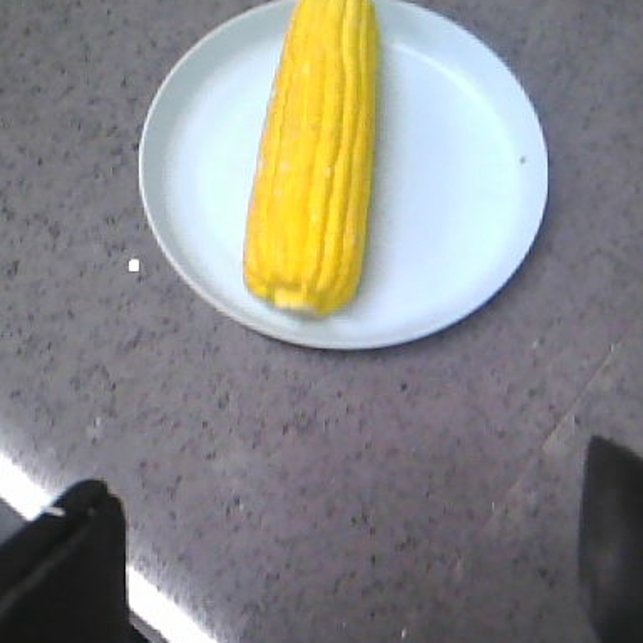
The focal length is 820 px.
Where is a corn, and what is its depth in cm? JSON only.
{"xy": [305, 236], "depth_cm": 32.7}
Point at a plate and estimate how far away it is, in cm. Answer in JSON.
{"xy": [461, 173], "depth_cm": 38.9}
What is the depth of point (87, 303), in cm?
36.3
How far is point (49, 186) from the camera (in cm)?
38.1
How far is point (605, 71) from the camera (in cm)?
41.6
